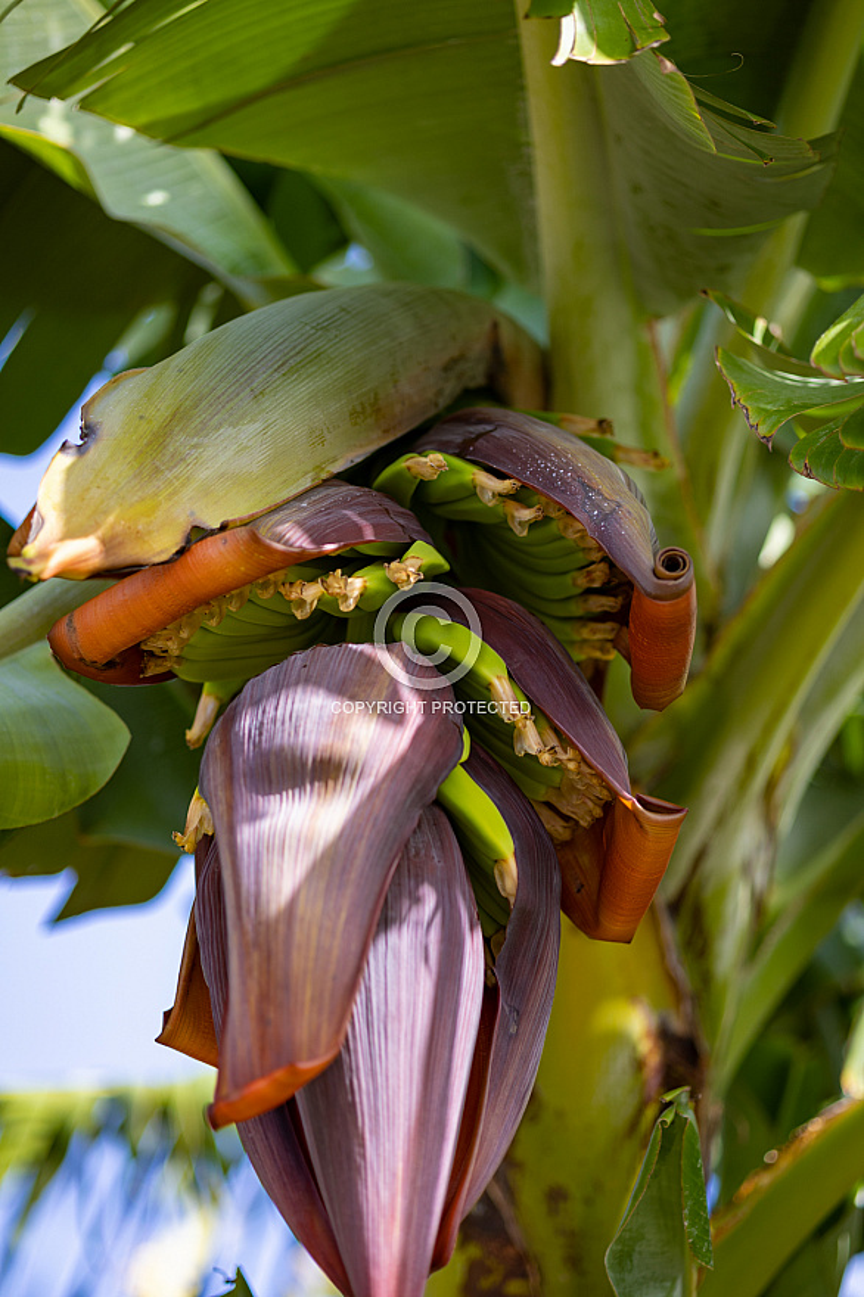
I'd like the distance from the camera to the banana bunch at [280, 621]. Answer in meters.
0.658

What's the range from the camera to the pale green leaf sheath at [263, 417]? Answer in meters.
0.624

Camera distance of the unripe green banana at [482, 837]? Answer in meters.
0.563

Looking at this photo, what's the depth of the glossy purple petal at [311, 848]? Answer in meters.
0.511

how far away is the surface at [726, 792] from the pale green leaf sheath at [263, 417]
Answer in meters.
0.397

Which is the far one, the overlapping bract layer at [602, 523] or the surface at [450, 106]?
surface at [450, 106]

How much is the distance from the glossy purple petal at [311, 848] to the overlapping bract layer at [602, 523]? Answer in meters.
0.186

